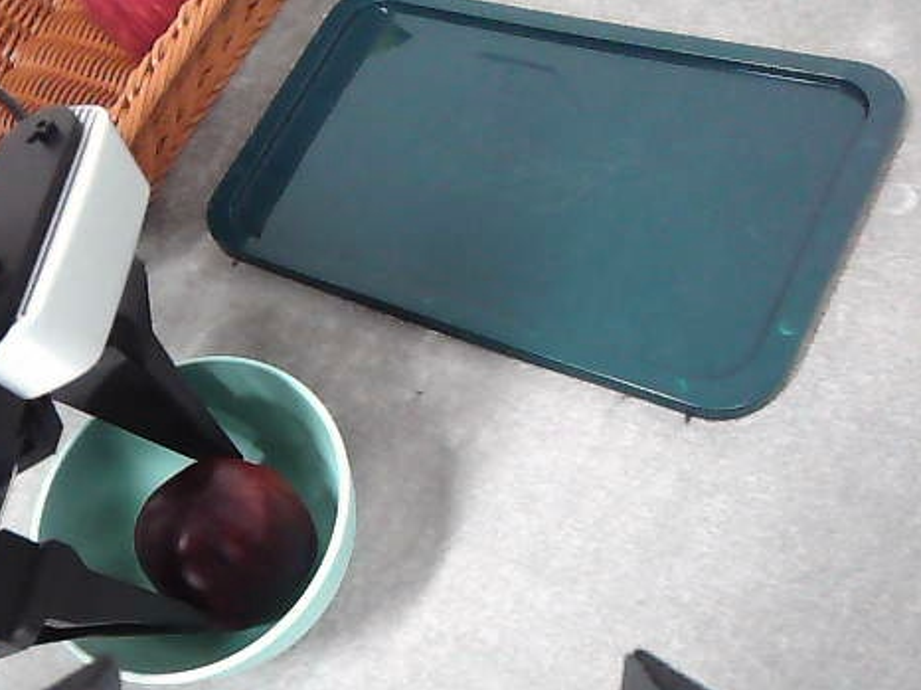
**If this image were split down the middle into two tiles, which tile would lack the part of the green bowl at pixel (107, 471), right or left?**
right

**If I crop the image to keep only what lies left of the gripper, will the plum at pixel (226, 530) still be in the crop?**
yes

**Pushed sideways the short way to the frame's border, which border does the plum at pixel (226, 530) hit, right or left?**
left

